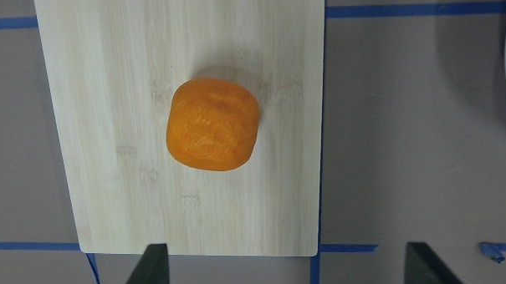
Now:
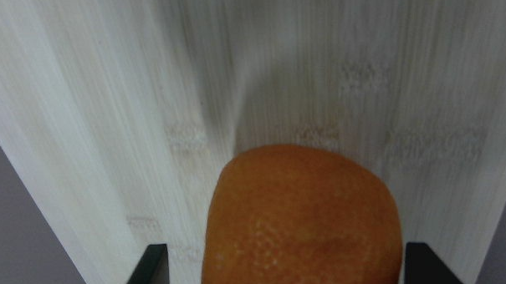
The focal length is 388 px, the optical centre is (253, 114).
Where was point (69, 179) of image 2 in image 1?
[87, 118]
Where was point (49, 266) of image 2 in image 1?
[44, 208]
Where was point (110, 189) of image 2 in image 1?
[111, 124]
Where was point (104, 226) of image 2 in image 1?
[100, 156]
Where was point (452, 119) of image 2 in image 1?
[286, 75]
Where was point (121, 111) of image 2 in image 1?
[129, 71]
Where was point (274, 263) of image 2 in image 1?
[201, 107]
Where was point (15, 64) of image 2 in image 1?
[78, 43]
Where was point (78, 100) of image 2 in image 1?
[107, 64]
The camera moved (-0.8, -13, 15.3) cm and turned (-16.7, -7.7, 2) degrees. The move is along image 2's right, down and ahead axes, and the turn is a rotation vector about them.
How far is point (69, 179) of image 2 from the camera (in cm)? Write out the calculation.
In image 1: (87, 118)
Lens distortion: small
With the camera's turn undone = (87, 118) rotated by (16.7, 7.7, -2) degrees = (139, 9)
Parallax in y = 9 − 179 = -170 px
Pixels from centre = 9 − 114 = -105 px
Depth = (focal length × move down − pixels from centre × move ahead) / parallax = (388 × (-13) − (-105) × 15.3) / (-170) = (-5044 − (-1606.5)) / (-170) = -3437.5 / (-170) = 20.2 cm
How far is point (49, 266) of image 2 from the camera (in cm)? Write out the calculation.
In image 1: (44, 208)
Lens distortion: small
With the camera's turn undone = (44, 208) rotated by (16.7, 7.7, -2) degrees = (113, 97)
Parallax in y = 97 − 266 = -169 px
Pixels from centre = 97 − 114 = -17 px
Depth = (focal length × move down − pixels from centre × move ahead) / parallax = (388 × (-13) − (-17) × 15.3) / (-169) = (-5044 − (-260.1)) / (-169) = -4783.9 / (-169) = 28.3 cm
